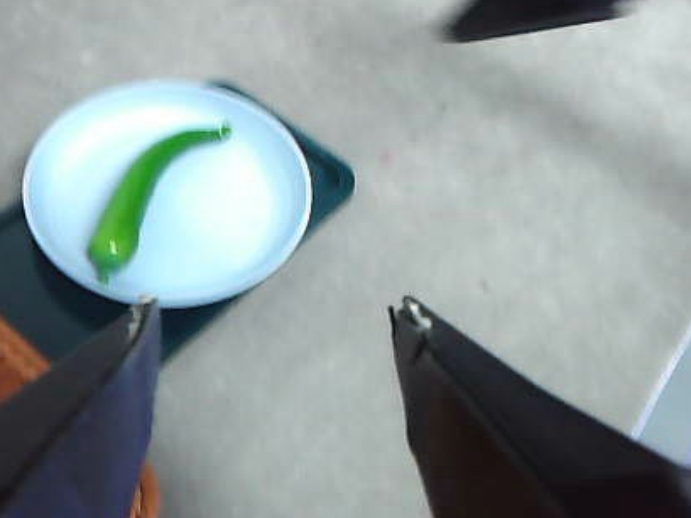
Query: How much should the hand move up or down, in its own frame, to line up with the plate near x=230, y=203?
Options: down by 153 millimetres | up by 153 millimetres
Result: down by 153 millimetres
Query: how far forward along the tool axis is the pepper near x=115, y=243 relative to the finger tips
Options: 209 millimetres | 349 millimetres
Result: 349 millimetres
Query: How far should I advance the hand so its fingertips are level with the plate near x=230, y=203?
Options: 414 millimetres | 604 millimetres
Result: 414 millimetres
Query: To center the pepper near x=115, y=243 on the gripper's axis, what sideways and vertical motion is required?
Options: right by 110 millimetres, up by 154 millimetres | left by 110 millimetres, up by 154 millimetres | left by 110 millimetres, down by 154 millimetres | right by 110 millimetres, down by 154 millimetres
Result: left by 110 millimetres, down by 154 millimetres
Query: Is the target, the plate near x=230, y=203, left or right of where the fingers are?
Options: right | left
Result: left
